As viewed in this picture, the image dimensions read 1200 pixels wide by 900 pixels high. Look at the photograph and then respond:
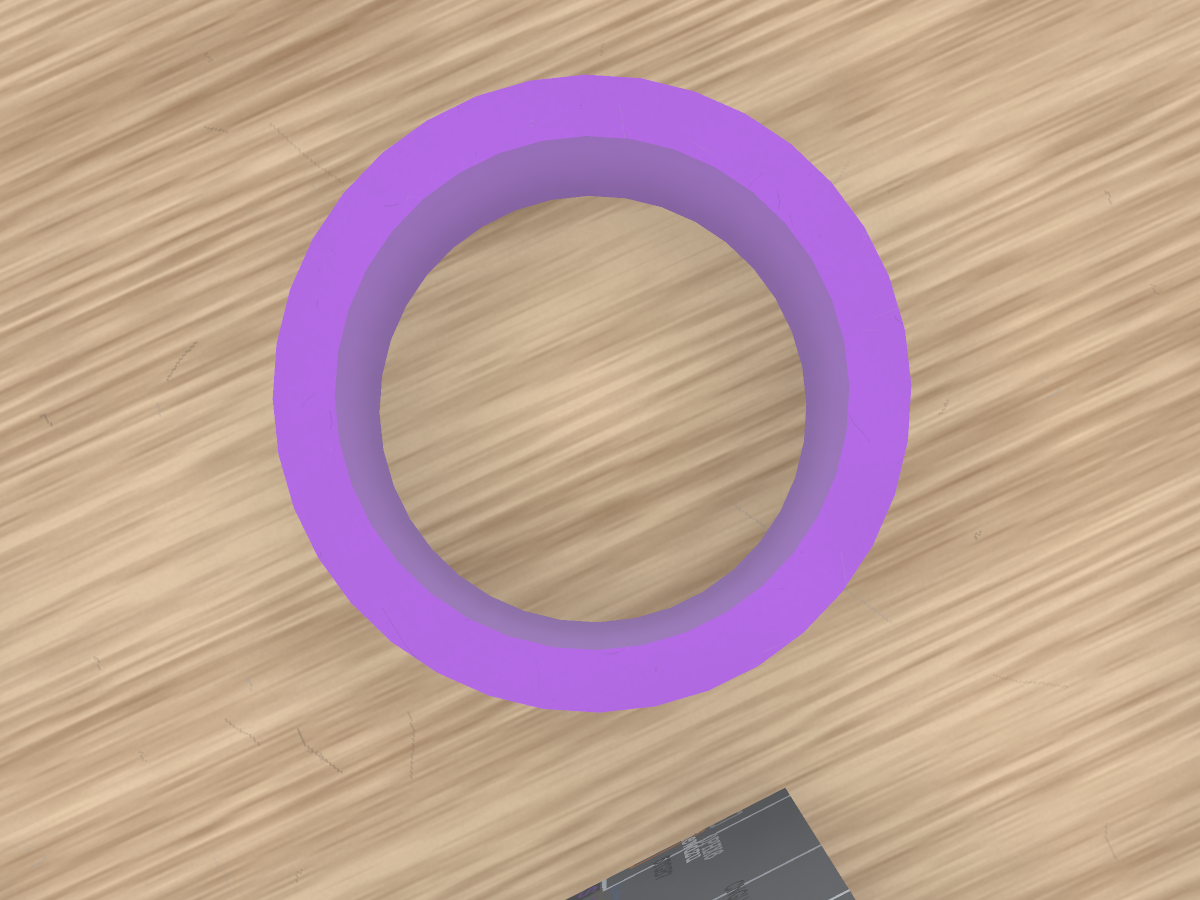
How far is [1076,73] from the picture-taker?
28.3 cm

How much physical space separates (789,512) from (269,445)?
93 millimetres

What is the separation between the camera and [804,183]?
234mm

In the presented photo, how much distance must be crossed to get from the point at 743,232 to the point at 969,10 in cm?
6.3

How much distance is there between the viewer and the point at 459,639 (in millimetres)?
232

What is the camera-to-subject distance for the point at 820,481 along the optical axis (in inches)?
9.69

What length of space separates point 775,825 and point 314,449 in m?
0.097

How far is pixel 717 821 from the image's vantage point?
279 mm

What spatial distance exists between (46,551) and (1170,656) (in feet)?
0.658

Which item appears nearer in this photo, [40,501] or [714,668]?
[714,668]

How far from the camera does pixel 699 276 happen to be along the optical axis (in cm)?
28.2

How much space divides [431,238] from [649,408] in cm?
5.0

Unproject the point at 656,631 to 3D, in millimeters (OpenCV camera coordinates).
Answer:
(9, 28, 246)

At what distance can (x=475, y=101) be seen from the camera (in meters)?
0.234

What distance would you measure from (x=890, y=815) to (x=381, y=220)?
0.137m

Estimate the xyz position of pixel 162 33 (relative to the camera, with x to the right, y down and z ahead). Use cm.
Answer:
(-7.8, -7.5, 28.3)

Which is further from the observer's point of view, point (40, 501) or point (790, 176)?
point (40, 501)

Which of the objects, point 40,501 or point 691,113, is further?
point 40,501

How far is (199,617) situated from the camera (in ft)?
0.919

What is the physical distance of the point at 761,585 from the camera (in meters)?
0.233

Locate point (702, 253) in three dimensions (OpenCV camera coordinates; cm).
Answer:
(1.8, -3.5, 28.2)
